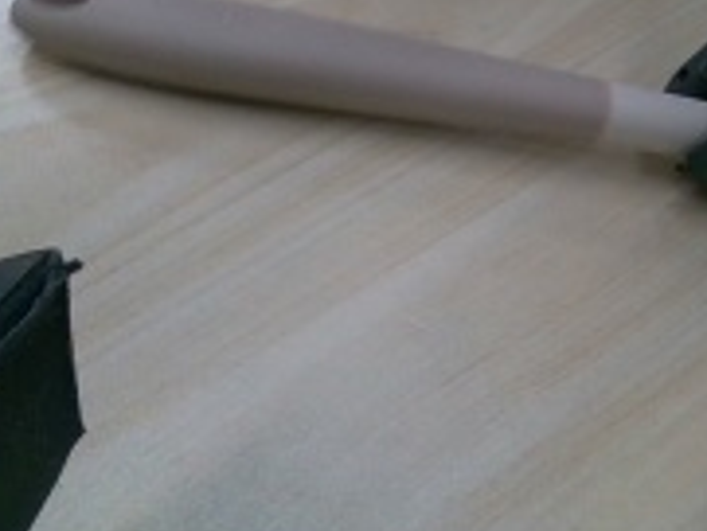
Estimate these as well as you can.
Taking depth into account, the spot at (41, 329) and the spot at (302, 314) are 0.08 meters apart.
The spatula at (326, 64) sits 0.18 meters from the camera.
The spot at (205, 318) sits 0.16 meters from the camera.
The distance between the lens and the spot at (41, 329) is 0.08 meters.
Measured from the camera, the spot at (302, 314) is 0.16 meters away.
